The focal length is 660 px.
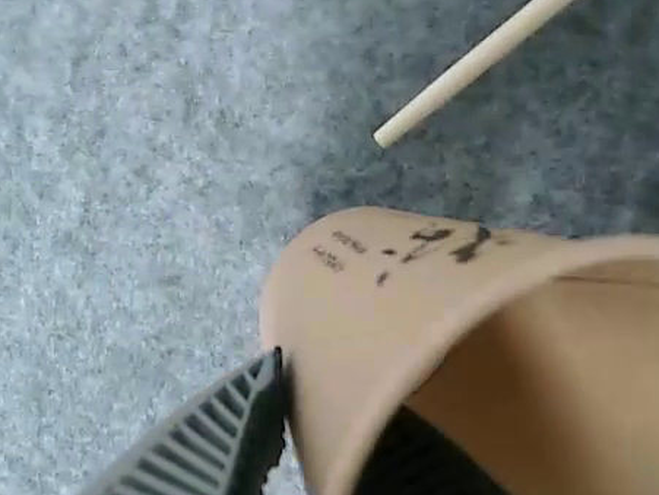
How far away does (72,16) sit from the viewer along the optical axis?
207 mm

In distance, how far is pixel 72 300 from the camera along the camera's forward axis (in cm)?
23.3

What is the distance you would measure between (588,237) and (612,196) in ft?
0.036

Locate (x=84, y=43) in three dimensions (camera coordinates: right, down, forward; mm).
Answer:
(-75, -62, 207)

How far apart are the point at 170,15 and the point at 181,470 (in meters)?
0.140

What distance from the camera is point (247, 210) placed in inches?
7.66

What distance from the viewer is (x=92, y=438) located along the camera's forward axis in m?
0.245

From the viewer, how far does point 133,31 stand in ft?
0.652

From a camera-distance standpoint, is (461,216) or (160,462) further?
(461,216)

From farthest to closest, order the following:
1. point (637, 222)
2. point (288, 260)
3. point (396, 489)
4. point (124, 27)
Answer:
1. point (124, 27)
2. point (288, 260)
3. point (637, 222)
4. point (396, 489)

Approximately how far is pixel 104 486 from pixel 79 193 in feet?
0.484

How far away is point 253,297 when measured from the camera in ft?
0.660

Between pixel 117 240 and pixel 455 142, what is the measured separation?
0.381 ft

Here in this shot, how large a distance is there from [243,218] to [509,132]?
0.263 ft

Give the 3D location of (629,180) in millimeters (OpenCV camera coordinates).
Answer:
(69, -15, 150)

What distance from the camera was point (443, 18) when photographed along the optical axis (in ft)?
0.528

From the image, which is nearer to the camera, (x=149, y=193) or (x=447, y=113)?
(x=447, y=113)

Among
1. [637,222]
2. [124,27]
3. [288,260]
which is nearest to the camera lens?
[637,222]

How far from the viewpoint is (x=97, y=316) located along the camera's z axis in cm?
23.0

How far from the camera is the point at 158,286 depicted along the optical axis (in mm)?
216

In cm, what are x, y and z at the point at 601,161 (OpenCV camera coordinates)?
(6.3, -2.0, 15.2)

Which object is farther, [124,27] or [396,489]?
[124,27]

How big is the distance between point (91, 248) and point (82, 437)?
75 millimetres
